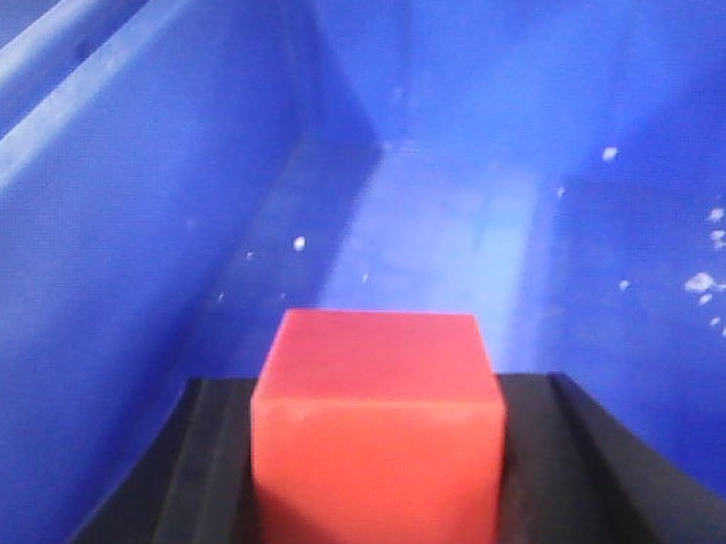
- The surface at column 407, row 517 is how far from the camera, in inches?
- 4 in or so.
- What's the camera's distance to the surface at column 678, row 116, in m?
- Close to 0.44 m.
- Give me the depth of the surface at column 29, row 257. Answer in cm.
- 28 cm from the camera.
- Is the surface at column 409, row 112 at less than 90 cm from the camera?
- Yep
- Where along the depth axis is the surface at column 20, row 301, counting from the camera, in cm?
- Around 28 cm.
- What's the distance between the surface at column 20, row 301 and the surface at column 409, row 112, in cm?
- They're about 30 cm apart.
